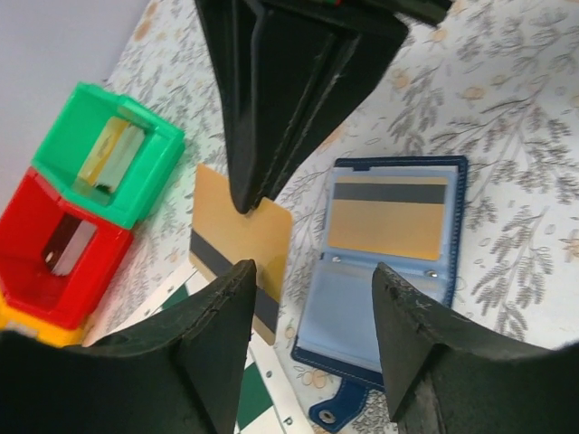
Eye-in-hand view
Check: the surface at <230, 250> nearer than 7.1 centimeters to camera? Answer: No.
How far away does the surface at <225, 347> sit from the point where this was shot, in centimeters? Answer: 9.9 centimeters.
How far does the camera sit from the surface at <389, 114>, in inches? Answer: 12.3 inches.
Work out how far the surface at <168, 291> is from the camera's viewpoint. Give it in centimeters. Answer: 39.5 centimeters.
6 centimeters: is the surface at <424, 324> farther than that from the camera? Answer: Yes.
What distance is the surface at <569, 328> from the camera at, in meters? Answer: 0.197 meters.
